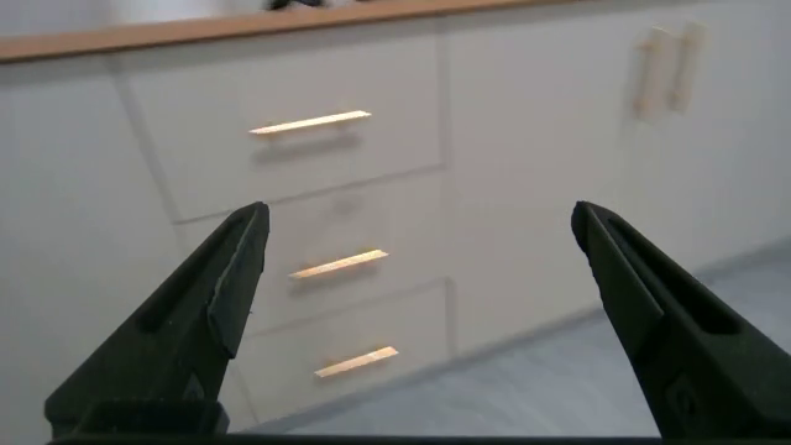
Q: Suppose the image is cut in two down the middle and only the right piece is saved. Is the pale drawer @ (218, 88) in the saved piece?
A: no
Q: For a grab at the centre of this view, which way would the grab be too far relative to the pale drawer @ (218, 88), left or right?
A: right
